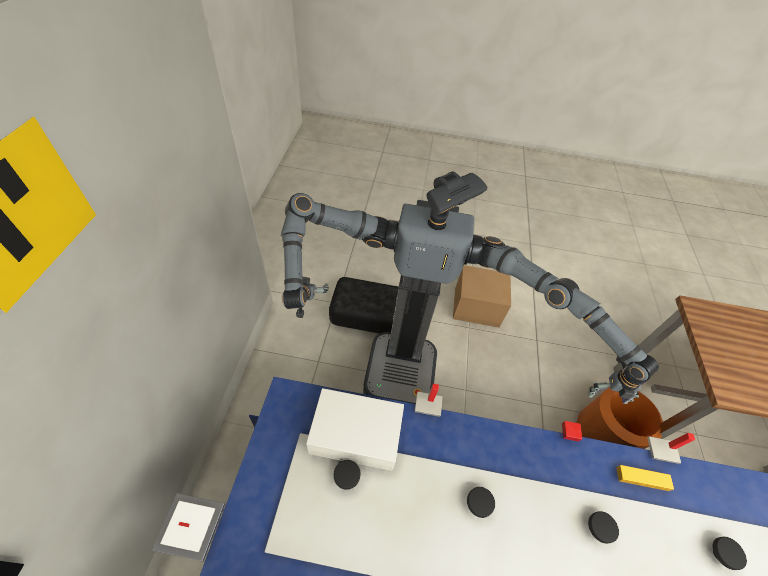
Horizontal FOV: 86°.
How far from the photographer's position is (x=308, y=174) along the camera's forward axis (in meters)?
3.982

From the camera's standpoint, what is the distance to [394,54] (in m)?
4.060

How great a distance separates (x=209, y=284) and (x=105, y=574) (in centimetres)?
118.1

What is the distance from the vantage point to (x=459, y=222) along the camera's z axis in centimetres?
151.8

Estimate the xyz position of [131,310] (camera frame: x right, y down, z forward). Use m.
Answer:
(-0.866, 0.077, 1.409)

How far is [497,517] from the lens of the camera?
1.363 metres

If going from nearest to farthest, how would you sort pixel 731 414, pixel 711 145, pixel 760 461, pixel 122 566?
1. pixel 122 566
2. pixel 760 461
3. pixel 731 414
4. pixel 711 145

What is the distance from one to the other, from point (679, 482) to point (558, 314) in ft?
5.782

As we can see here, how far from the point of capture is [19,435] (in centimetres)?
105.7

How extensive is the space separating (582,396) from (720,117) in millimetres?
3320

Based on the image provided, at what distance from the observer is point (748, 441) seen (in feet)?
8.679

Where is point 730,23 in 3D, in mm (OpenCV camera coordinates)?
(2888, -2205, 3423)

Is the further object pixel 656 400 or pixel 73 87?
pixel 656 400

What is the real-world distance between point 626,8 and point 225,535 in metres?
4.585

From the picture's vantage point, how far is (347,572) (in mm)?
1254

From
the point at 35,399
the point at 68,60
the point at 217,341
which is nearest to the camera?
the point at 68,60

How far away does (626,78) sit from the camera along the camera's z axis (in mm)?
3874

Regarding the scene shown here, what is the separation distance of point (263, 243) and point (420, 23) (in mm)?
2514

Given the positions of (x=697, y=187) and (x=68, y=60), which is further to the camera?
(x=697, y=187)

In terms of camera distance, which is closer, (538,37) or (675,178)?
(538,37)

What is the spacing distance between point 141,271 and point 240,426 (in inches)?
53.72

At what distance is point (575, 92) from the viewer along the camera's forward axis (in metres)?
4.046

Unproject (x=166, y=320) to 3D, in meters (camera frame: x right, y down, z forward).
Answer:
(-0.865, 0.129, 1.634)
